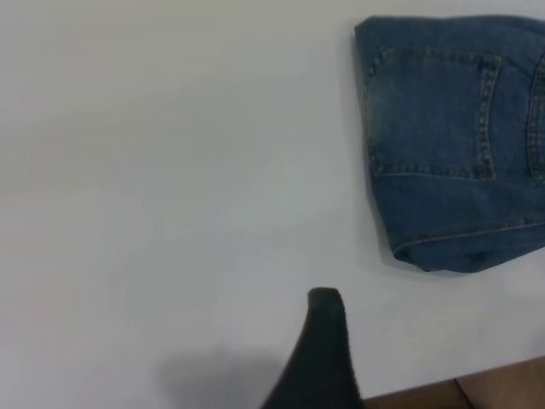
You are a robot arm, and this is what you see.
Is the pants at (460, 137) less than 24 cm out from the lens? (yes/no)
Answer: No.
the depth at the spot at (77, 89) (centimetres)? Leave out the unit.
Answer: 48.2
distance from camera to the spot at (196, 61) (centimetres)? Leave out the unit.
Answer: 50.0
Is the spot at (88, 110) nearer than 80 cm to the camera or not? (yes/no)
Answer: Yes.
Say the depth of the spot at (428, 122). Report lengths in centimetres. Leave out the unit.
Answer: 47.6
Is the spot at (126, 60) less than 22 cm out from the lens? (yes/no)
Answer: No.
How far is the spot at (146, 167) from where the picture was taken (centimetres)? Leave out the unit.
Answer: 47.2
